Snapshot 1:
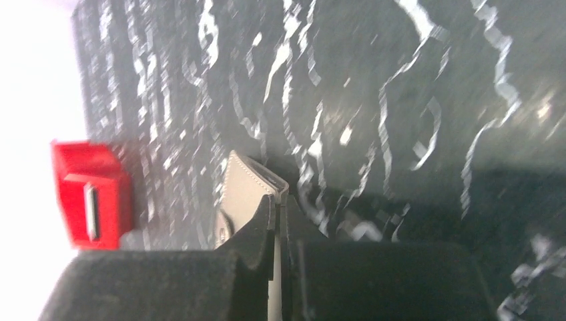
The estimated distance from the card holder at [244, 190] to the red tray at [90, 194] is 12.8 inches.
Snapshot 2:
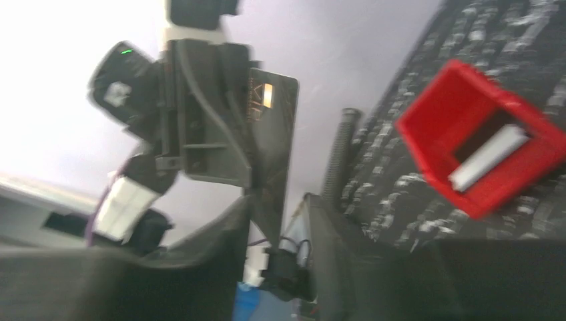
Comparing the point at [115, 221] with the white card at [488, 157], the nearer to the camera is the white card at [488, 157].
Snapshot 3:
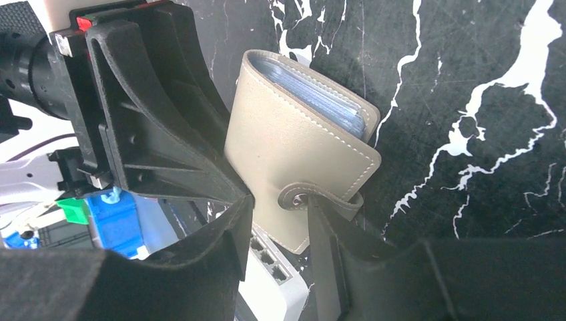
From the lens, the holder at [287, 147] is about 5.6 inches away.
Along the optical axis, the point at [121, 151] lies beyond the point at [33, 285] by 5.2 inches.
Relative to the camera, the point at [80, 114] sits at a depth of 5.9 inches.
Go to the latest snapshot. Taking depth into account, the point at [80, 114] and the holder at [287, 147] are 4.4 inches apart.
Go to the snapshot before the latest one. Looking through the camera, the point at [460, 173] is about 13.1 inches away.
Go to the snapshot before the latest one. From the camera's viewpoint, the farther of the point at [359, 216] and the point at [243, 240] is the point at [359, 216].
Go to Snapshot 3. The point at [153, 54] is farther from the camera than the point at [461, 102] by 2.6 inches.
